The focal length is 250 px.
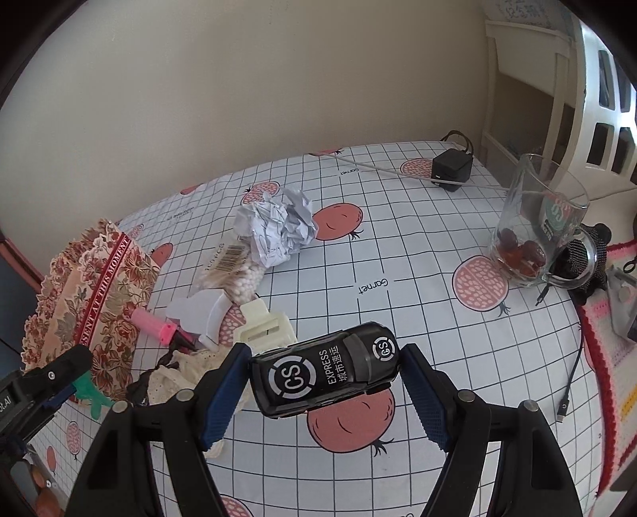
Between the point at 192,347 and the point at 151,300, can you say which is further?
the point at 151,300

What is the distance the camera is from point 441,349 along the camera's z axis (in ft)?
0.606

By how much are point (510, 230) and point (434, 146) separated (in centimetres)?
26.2

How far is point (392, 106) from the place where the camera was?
377 mm

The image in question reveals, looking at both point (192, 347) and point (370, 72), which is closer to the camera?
point (192, 347)

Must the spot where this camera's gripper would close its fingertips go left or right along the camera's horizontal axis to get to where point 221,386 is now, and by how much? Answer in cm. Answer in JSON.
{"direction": "left", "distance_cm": 3.8}

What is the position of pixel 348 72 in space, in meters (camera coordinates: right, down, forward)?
(0.046, -0.378, 0.323)

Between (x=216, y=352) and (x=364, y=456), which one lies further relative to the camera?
(x=216, y=352)

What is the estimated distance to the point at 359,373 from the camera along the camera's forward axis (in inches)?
3.69

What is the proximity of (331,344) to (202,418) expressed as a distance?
5.8cm

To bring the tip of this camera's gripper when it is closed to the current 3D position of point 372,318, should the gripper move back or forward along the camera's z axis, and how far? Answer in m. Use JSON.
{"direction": "forward", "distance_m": 0.085}

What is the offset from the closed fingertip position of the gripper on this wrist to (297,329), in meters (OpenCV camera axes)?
(-0.025, 0.009, 0.093)

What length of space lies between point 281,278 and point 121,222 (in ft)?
1.818

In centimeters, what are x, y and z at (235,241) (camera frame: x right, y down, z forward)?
(-9.8, -4.4, 25.9)

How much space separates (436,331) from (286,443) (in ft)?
0.518

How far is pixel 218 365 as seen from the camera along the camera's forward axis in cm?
20.0

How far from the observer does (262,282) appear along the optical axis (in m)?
0.260

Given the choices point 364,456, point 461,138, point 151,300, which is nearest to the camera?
point 364,456

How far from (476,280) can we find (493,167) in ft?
1.210

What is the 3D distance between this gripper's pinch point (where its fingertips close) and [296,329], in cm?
9.7

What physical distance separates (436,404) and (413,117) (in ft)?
1.684

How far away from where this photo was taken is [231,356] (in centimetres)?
9.4

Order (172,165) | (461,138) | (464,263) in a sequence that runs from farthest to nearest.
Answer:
(172,165) → (461,138) → (464,263)

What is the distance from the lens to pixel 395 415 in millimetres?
163

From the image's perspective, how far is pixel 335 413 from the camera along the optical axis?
0.173 metres

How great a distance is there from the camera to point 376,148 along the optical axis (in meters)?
0.381

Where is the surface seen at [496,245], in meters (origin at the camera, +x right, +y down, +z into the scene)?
(0.181, -0.037, 0.207)
